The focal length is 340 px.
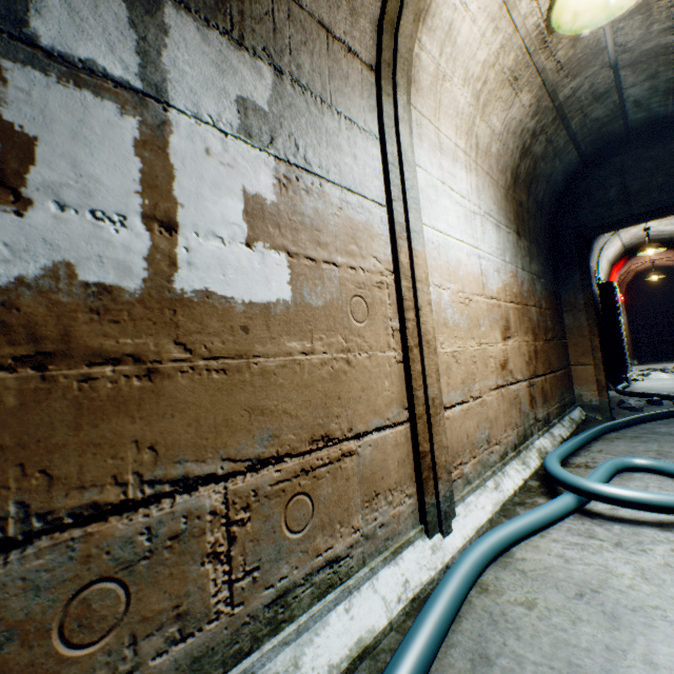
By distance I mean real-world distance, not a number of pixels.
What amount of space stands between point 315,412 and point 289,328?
29cm

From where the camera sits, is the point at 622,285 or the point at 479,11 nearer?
the point at 479,11

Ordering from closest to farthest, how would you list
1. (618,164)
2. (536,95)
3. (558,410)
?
(536,95)
(558,410)
(618,164)

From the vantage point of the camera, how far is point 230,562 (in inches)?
33.7

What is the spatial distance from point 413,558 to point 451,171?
85.3 inches

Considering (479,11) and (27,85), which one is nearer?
(27,85)

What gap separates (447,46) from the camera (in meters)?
1.98

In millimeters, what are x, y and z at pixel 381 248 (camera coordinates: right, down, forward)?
(201, -399, 1510)

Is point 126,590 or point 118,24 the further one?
point 118,24

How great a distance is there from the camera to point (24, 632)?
59 cm

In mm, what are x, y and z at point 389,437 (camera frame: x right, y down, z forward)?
(214, 412, 1382)

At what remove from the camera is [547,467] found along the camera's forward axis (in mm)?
2068

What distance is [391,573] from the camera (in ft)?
4.05

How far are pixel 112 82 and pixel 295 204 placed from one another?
0.55 meters

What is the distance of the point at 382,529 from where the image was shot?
1285mm

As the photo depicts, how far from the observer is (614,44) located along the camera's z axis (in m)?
2.53

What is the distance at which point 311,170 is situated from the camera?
1.24m

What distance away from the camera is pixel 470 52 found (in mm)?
2109

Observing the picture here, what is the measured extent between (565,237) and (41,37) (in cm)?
482

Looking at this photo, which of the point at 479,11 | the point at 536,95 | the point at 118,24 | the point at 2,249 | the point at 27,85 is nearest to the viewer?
the point at 2,249

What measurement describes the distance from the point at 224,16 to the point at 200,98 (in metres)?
0.34

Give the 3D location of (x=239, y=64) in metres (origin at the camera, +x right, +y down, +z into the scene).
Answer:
(-0.31, -0.86, 1.07)

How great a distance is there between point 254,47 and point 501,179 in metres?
2.46
